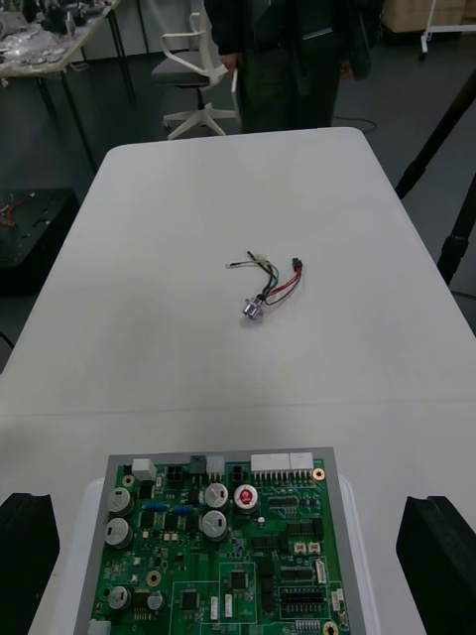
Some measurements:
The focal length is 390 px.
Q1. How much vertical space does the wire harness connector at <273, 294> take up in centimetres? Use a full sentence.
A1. The wire harness connector at <273, 294> rises 1.5cm from the work surface.

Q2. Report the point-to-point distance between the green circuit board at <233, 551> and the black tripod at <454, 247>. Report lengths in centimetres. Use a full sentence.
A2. The real-world distance between the green circuit board at <233, 551> and the black tripod at <454, 247> is approximately 92.0cm.

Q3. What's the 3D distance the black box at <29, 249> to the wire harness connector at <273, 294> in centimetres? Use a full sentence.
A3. Taking depth into account, the black box at <29, 249> and the wire harness connector at <273, 294> are 151.0cm apart.

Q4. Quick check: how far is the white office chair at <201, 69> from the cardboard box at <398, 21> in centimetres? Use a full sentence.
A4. The 3D distance between the white office chair at <201, 69> and the cardboard box at <398, 21> comes to 240.2cm.

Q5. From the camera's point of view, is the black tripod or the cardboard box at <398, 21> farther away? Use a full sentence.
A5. Of the cardboard box at <398, 21> and the black tripod, the more remote from the camera is the cardboard box.

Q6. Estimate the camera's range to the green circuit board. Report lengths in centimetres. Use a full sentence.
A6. Along the camera's viewing axis, the green circuit board is 28.4cm out.

